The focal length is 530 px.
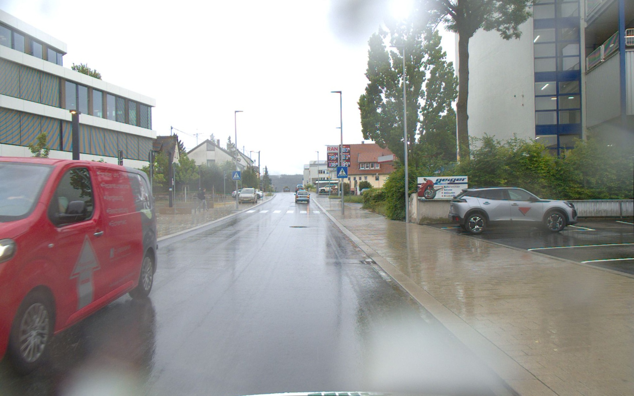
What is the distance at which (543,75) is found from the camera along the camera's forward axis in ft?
104

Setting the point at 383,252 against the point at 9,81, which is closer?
the point at 383,252

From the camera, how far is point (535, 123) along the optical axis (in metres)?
31.6

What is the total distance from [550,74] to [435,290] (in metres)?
27.3

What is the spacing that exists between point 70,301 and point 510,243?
40.3ft

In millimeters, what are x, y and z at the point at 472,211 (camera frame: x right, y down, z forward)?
(5210, 539, 18467)

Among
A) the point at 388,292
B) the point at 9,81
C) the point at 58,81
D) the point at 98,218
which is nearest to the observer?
the point at 98,218

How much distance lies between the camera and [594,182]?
23.4 m

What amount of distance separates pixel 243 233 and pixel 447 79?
2075 cm

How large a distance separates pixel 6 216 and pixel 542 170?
22.5 m

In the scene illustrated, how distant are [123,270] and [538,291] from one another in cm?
586

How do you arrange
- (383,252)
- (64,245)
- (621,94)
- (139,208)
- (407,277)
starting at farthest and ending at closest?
(621,94) → (383,252) → (407,277) → (139,208) → (64,245)

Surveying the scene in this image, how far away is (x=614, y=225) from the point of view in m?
18.9

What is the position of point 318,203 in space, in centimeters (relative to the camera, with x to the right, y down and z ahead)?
(-22, 56, 3615)

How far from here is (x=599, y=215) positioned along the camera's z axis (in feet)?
75.3

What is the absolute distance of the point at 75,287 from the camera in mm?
5197

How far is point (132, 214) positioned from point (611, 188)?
74.2 feet

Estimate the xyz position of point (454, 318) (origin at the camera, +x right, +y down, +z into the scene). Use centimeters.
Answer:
(166, 148, 668)

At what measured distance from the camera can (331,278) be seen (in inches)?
1399

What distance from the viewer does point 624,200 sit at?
75.1 feet

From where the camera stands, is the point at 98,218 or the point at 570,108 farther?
the point at 570,108

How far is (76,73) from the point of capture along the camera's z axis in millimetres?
57299

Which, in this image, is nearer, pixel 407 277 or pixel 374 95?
pixel 407 277
